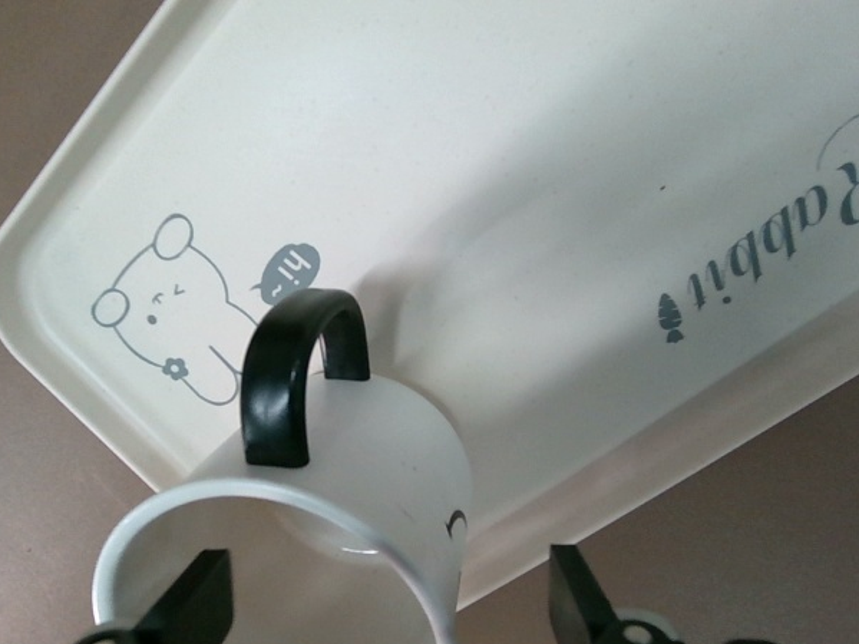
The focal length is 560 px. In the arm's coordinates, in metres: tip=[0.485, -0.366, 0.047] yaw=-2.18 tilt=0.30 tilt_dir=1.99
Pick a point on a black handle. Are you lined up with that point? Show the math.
Black handle: at (300, 377)
Spot straight below the gripper: (421, 467)
Gap right in the image: about -0.016 m
Gap up in the image: about 0.063 m
Image right, in the arm's axes = (cos(yaw), sin(yaw)) = (cos(-2.18), sin(-2.18)) = (-0.572, -0.820)
Image up, in the arm's axes = (-sin(yaw), cos(yaw)) = (0.820, -0.572)
Move = gap right * image right + gap up * image up = -0.016 * (-0.572, -0.820) + 0.063 * (0.820, -0.572) = (0.061, -0.023) m
Goal = tip + move = (0.485, -0.366) + (0.061, -0.023) = (0.546, -0.389) m
Distance to move = sqrt(0.061^2 + (-0.023)^2) = 0.065 m
Lined up (within 0.02 m)? 0.065 >= 0.02, so no
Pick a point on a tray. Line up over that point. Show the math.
Tray: at (539, 174)
Spot straight below the gripper: (421, 467)
Gap right in the image: about 0.040 m
Gap up in the image: about 0.106 m
Image right, in the arm's axes = (cos(yaw), sin(yaw)) = (cos(-2.18), sin(-2.18)) = (-0.572, -0.820)
Image up, in the arm's axes = (-sin(yaw), cos(yaw)) = (0.820, -0.572)
Move = gap right * image right + gap up * image up = 0.040 * (-0.572, -0.820) + 0.106 * (0.820, -0.572) = (0.064, -0.093) m
Goal = tip + move = (0.485, -0.366) + (0.064, -0.093) = (0.549, -0.459) m
Distance to move = sqrt(0.064^2 + (-0.093)^2) = 0.113 m
Lined up before moving (within 0.02 m)? 0.113 >= 0.02, so no
